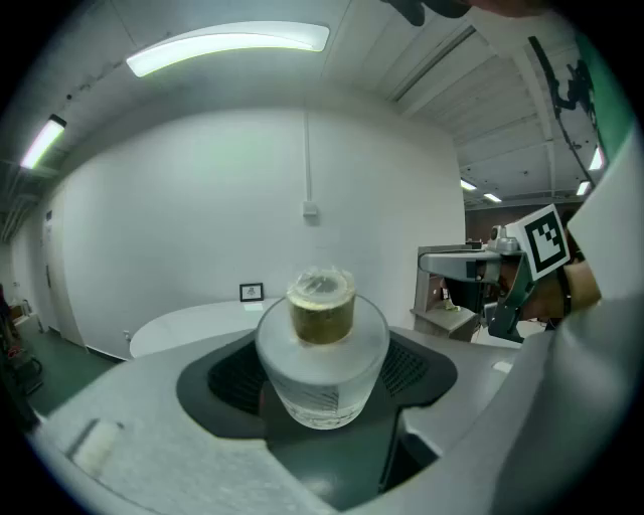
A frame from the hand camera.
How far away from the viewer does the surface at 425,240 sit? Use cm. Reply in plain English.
The depth of the surface at 425,240 is 128.5 cm.

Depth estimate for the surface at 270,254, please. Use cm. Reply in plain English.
The z-distance from the camera to the surface at 270,254 is 95.6 cm.

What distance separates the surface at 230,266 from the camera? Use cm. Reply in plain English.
The distance between the lens and the surface at 230,266 is 89.5 cm.

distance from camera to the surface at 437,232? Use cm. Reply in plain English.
Along the camera's viewing axis, the surface at 437,232 is 132.9 cm out.

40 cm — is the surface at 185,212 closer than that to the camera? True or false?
False

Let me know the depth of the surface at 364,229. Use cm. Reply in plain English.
From where the picture was taken, the surface at 364,229 is about 111.3 cm away.

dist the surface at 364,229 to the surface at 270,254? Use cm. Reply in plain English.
The segment joining the surface at 364,229 and the surface at 270,254 has a length of 70.4 cm.

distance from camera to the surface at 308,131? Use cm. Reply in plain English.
The z-distance from the camera to the surface at 308,131 is 95.7 cm.

